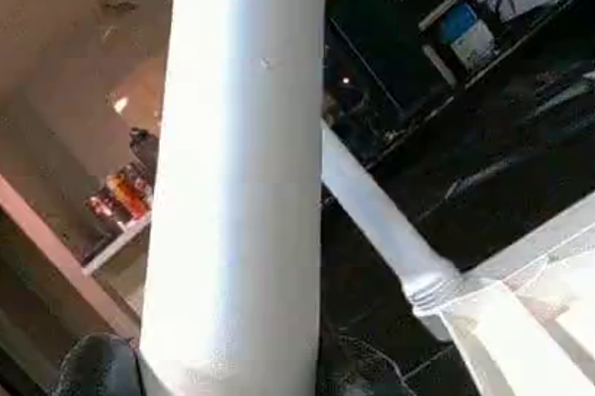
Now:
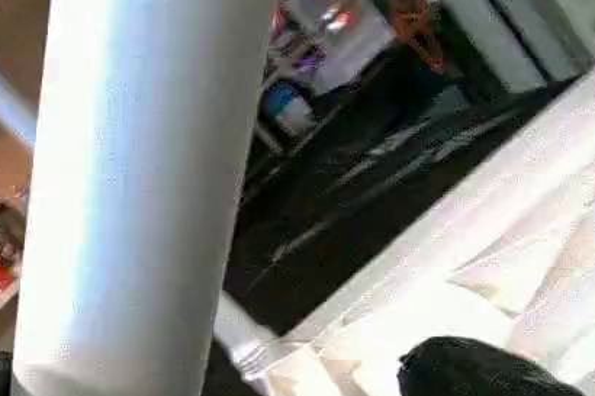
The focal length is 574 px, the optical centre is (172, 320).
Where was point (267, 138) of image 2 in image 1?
[441, 67]
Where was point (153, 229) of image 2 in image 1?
moved
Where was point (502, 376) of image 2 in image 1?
on the gripper
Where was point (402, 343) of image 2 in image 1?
out of view
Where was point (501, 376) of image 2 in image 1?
on the gripper
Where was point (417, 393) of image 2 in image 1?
on the gripper
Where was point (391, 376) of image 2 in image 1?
out of view
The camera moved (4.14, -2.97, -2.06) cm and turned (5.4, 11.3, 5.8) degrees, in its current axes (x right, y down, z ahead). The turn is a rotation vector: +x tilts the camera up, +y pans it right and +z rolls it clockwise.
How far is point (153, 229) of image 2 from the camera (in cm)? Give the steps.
In image 1: it moved, so can't triangulate
Depth by eye ≈ 7.9 cm
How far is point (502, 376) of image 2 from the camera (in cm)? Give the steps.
In image 1: it moves with the camera, so can't triangulate
Depth by eye ≈ 7.6 cm
